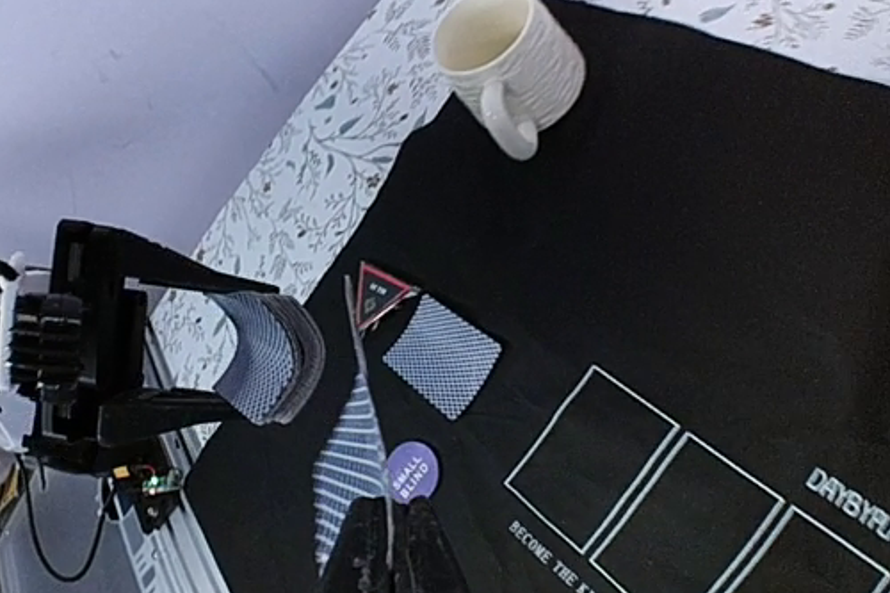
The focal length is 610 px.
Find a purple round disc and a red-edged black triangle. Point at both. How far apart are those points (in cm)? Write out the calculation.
Purple round disc: at (413, 471), depth ≈ 40.1 cm
Red-edged black triangle: at (383, 292), depth ≈ 48.5 cm
Gap across the image ≈ 11.9 cm
Depth gap = 48.5 - 40.1 = 8.4 cm
Distance = √(gap across the image² + depth gap²) = √(11.9² + 8.4²) = 14.6 cm
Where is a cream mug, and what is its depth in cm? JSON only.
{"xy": [509, 61], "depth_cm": 40.7}
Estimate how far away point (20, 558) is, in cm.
72.5
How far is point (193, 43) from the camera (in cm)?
67.1
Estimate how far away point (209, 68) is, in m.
0.696
